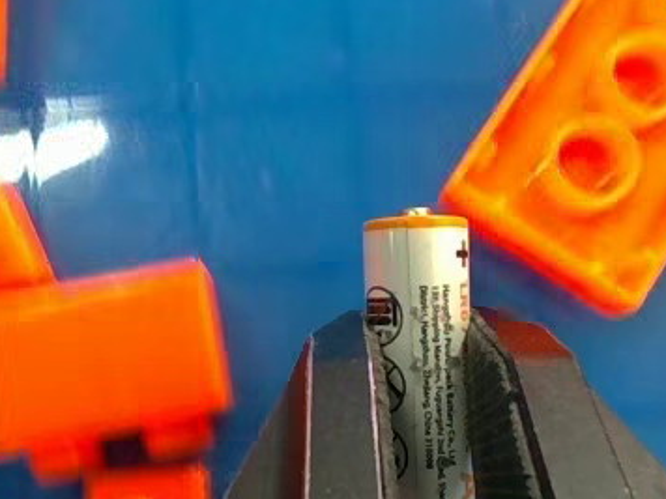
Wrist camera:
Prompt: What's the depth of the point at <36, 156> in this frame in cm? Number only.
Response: 12.7

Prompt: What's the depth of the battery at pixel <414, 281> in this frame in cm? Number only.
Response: 9.9

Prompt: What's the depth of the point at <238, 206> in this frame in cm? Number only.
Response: 12.8

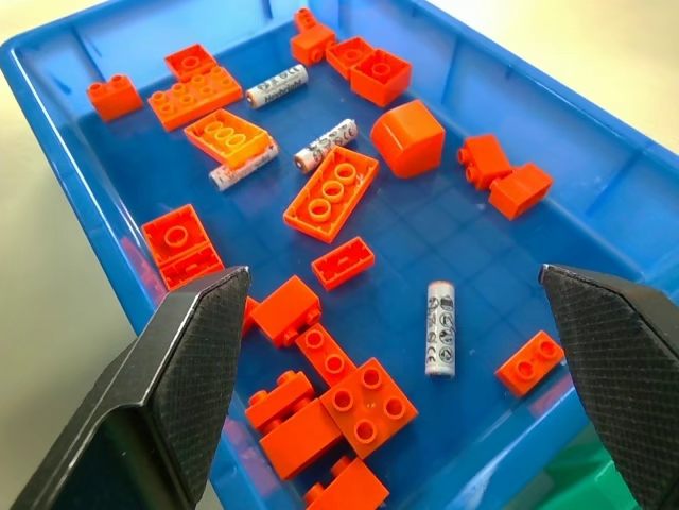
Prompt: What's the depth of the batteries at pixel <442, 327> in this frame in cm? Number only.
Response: 19.2

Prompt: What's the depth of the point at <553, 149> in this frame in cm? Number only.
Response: 22.2

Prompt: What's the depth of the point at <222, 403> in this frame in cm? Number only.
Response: 8.0

